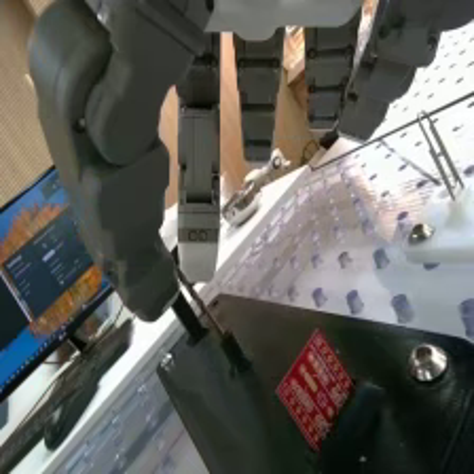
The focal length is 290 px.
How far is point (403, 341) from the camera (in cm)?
9.1
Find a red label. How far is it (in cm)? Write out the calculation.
Location: (316, 386)
Edge pixels: (289, 371), (340, 405)
Apparent size = sqrt((340 - 289)^2 + (405 - 371)^2) = 61 px
Physical size: about 1.8 cm
Depth = focal length * physical size / apparent size = 290 * 1.8 / 61 = 8.6 cm
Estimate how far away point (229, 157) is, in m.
2.794
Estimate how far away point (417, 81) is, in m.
0.333
